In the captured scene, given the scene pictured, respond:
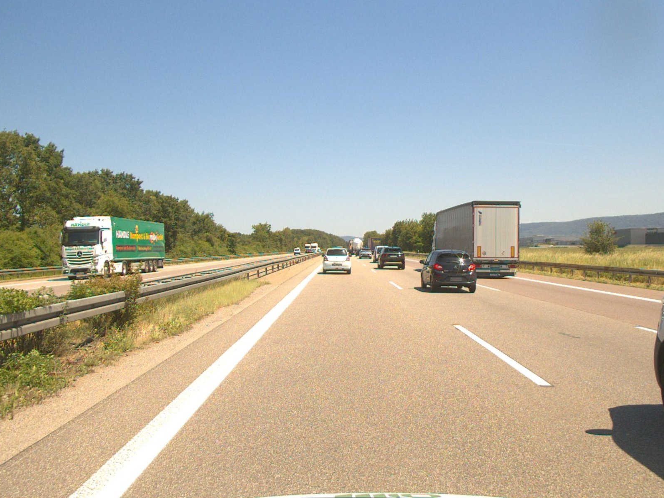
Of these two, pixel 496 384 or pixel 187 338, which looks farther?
pixel 187 338

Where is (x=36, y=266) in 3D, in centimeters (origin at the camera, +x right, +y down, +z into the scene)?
(-2426, 138, 5585)

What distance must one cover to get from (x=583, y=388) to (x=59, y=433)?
5423 millimetres

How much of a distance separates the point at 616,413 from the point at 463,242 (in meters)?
32.9

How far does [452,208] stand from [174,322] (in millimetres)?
31749

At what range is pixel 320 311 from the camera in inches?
644

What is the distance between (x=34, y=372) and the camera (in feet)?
24.9

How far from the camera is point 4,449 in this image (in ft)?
17.2

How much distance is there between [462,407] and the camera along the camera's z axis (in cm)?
651

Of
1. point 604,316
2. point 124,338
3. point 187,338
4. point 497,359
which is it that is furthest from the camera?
point 604,316

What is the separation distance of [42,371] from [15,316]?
79 centimetres

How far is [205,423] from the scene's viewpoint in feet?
19.3

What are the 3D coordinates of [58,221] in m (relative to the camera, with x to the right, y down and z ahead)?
(-32.50, -3.14, 80.76)

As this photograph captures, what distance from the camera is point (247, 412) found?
6.33 meters

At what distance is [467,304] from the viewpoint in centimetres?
1876

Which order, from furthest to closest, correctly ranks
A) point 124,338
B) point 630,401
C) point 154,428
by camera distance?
point 124,338 → point 630,401 → point 154,428

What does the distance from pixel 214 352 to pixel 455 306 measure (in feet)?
31.4

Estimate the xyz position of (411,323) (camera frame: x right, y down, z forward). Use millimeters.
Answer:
(1641, 1469, 13727)

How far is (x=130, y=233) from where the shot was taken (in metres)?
49.5

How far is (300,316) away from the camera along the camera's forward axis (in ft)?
49.1

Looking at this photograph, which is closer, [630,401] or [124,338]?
[630,401]

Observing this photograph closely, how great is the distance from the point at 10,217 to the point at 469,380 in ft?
260

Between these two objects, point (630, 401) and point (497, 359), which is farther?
point (497, 359)
